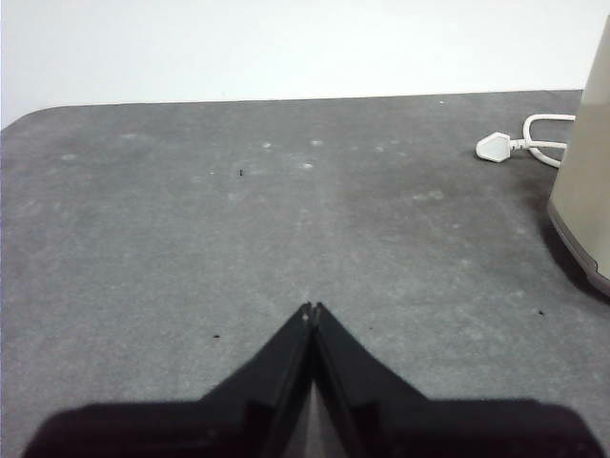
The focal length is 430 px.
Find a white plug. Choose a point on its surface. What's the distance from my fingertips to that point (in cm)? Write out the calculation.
Where the fingertips would meet: pixel (311, 317), depth ≈ 13.3 cm
White plug: pixel (496, 145), depth ≈ 50.4 cm
Forward = object depth - fingertip depth = 50.4 - 13.3 = 37.1 cm
Right of the fingertips ≈ 21.3 cm
Down from the fingertips ≈ -12.4 cm
Straight-line distance = sqrt(forward^2 + right^2 + down^2) = sqrt(37.1^2 + 21.3^2 + (-12.4)^2) = 44.5 cm
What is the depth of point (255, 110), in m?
0.67
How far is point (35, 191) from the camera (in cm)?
44.8
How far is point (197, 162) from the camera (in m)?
0.51
